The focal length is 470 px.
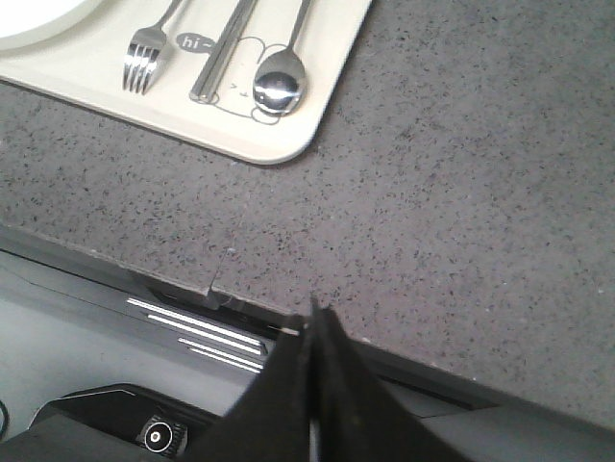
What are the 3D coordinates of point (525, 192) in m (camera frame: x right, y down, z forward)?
(0.143, -0.017, 0.309)

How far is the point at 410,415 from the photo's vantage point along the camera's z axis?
2.85 inches

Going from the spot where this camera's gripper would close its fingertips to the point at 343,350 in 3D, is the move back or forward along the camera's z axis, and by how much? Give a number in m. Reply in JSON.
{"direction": "back", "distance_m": 0.024}

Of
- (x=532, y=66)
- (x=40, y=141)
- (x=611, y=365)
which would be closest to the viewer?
(x=611, y=365)

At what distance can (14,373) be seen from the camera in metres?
1.058

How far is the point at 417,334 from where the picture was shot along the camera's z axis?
0.271 meters

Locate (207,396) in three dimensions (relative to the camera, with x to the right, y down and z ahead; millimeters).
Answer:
(-211, 382, 1033)

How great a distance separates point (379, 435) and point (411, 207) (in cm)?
24.8

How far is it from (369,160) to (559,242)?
0.421 ft

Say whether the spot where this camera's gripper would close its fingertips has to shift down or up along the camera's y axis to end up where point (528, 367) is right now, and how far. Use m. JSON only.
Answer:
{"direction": "down", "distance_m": 0.050}

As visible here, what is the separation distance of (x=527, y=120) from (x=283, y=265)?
0.652 ft

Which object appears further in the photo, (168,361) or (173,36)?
(168,361)

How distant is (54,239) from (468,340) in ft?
0.837

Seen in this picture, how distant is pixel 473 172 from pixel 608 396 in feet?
0.487

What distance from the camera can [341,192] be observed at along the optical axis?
0.309m

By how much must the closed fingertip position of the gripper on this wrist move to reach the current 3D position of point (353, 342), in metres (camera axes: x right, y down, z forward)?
(0.025, 0.039, 0.158)

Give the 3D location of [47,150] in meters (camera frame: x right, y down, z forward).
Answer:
(-0.172, -0.046, 0.320)

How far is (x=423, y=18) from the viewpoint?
37.3 centimetres

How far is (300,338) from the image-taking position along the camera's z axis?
9.8cm

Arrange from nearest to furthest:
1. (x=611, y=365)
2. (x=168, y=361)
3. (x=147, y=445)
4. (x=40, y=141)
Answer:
(x=611, y=365) < (x=40, y=141) < (x=147, y=445) < (x=168, y=361)

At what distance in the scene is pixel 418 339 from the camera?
27.0cm

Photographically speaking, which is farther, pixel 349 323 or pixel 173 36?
pixel 173 36

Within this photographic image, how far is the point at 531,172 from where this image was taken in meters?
0.315

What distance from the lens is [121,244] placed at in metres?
0.293

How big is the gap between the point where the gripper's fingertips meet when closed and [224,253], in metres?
0.182

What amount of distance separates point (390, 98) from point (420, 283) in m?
0.137

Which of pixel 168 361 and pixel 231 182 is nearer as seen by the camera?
pixel 231 182
